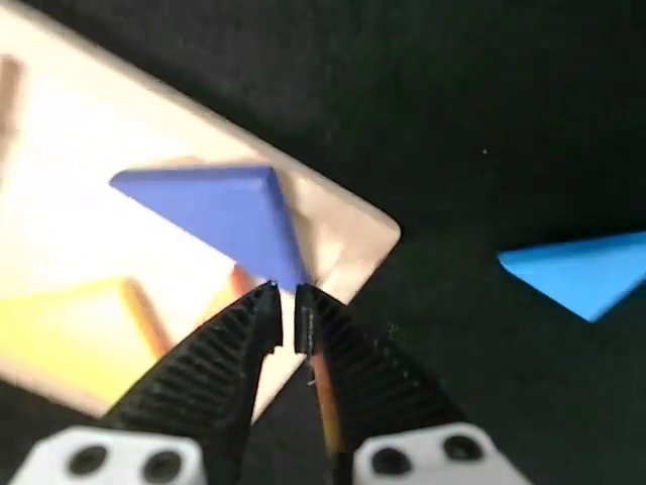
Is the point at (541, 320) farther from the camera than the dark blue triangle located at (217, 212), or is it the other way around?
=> the point at (541, 320)
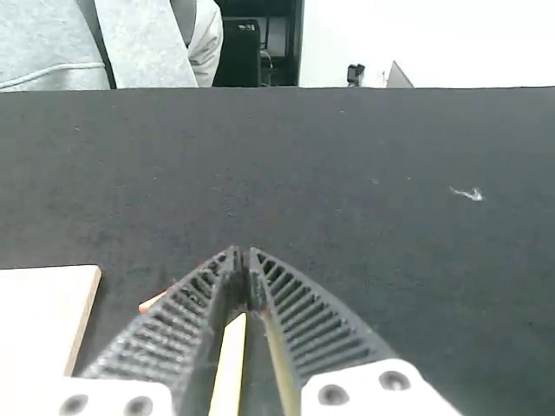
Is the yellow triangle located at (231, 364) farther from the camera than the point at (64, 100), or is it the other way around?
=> the point at (64, 100)
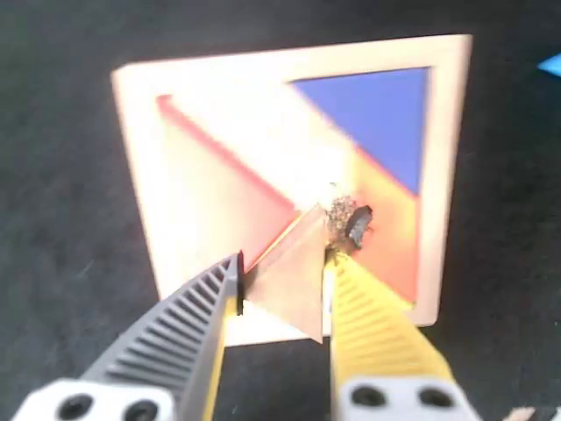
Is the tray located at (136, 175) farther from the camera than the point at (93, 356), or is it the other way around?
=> the point at (93, 356)
